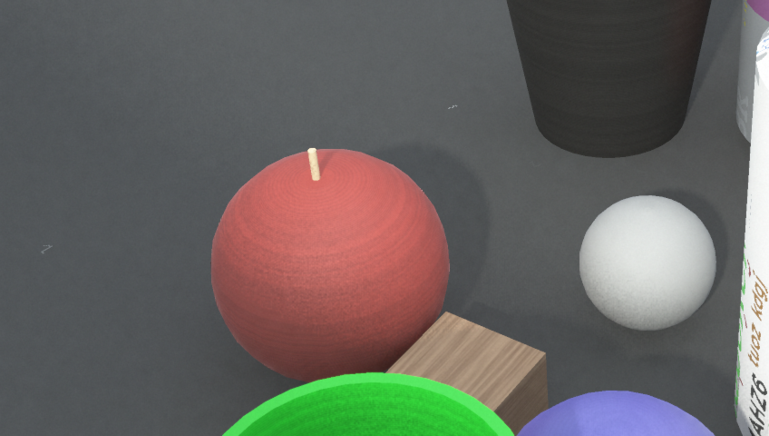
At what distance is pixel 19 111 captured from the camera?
62.1 centimetres

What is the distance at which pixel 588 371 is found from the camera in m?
0.47

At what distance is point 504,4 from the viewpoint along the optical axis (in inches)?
25.54

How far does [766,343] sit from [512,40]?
25.5 centimetres

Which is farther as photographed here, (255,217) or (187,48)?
(187,48)

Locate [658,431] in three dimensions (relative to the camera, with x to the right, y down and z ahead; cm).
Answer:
(6.6, 5.1, 35.8)

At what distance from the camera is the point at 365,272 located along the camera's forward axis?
1.419 ft

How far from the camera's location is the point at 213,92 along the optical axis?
617mm

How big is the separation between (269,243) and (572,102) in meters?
0.15

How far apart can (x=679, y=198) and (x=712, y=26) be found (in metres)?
0.12

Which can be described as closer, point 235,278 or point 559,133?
point 235,278

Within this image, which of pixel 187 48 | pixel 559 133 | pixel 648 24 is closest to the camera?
pixel 648 24

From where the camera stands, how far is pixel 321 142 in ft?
1.91

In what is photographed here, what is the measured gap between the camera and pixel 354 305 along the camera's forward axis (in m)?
0.43

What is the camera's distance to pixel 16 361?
499 millimetres

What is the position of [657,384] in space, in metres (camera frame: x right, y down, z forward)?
(0.084, 0.051, 0.461)

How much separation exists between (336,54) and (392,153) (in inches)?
3.10

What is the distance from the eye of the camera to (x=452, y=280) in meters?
0.51

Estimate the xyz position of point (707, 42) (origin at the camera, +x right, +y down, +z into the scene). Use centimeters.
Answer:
(13.2, -7.2, 60.9)

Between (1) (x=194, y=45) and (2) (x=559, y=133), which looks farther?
(1) (x=194, y=45)

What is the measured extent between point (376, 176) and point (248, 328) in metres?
0.06

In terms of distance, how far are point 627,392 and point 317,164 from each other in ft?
0.40

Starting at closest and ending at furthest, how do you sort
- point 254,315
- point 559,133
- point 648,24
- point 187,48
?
point 254,315 < point 648,24 < point 559,133 < point 187,48
